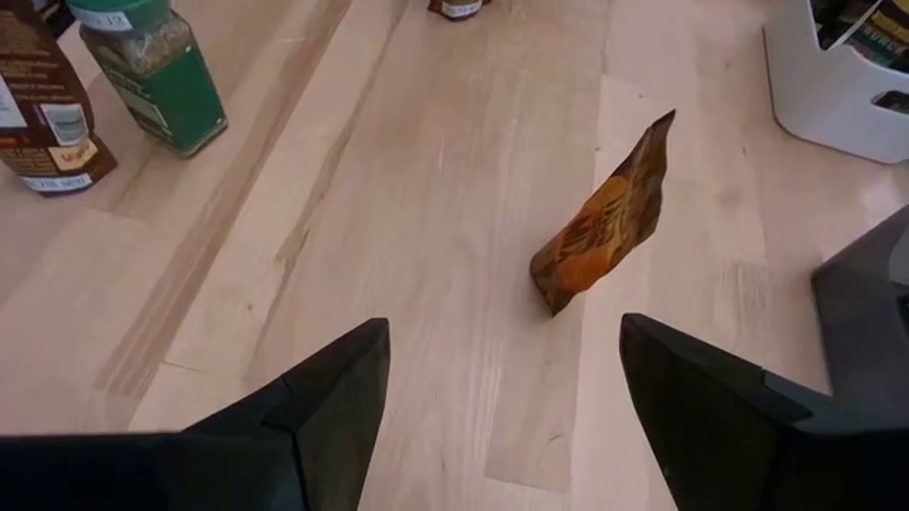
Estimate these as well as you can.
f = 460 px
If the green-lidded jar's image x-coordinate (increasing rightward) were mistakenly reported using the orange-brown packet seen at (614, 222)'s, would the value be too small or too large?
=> too large
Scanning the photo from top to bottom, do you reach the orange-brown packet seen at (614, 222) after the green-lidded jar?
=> yes
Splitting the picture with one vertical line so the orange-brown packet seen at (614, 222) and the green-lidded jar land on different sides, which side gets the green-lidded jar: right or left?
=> left
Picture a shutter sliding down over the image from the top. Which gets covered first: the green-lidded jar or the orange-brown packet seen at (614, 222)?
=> the green-lidded jar
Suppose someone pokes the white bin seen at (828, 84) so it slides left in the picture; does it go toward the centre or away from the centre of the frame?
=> toward the centre
